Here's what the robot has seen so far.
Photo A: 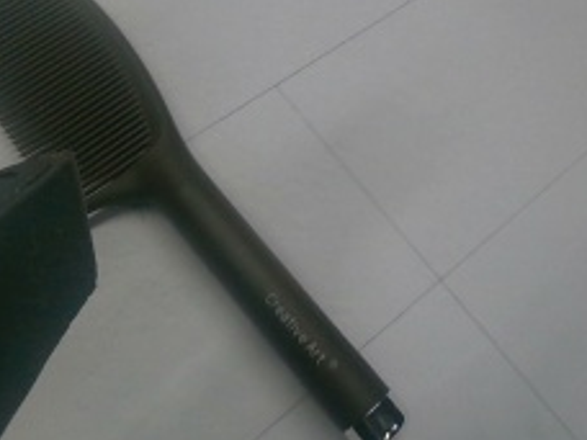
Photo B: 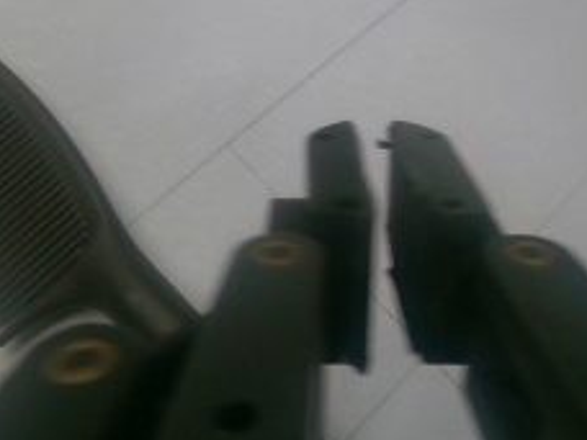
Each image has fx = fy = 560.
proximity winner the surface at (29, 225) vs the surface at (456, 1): The surface at (29, 225)
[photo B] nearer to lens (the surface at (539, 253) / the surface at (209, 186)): The surface at (539, 253)
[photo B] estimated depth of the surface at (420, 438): 16.7 centimeters
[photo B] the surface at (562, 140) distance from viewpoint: 19.3 centimeters
